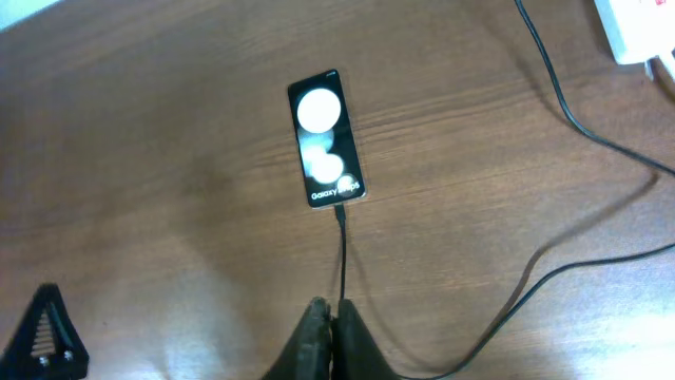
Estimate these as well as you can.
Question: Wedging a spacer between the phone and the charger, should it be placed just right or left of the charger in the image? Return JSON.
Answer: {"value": "left"}

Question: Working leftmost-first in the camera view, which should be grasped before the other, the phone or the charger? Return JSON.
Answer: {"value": "the phone"}

